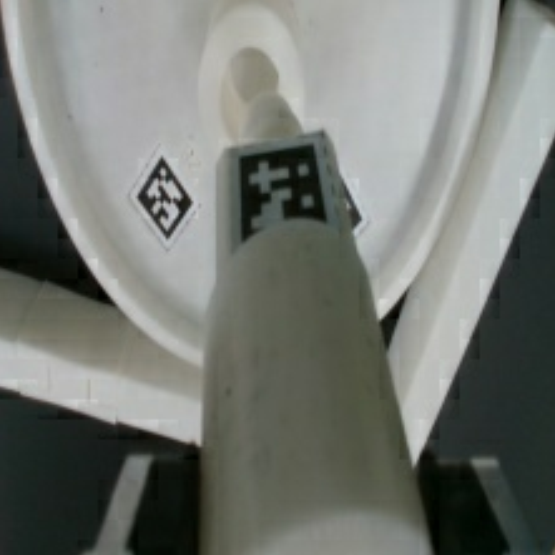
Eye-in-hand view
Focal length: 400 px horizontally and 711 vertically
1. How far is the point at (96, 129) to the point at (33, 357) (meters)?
0.078
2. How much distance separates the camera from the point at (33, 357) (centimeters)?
20.8
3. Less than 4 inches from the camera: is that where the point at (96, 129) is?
no
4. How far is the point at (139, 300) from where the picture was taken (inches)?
8.1
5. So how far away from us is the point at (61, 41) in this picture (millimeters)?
172
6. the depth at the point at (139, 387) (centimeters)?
21.5
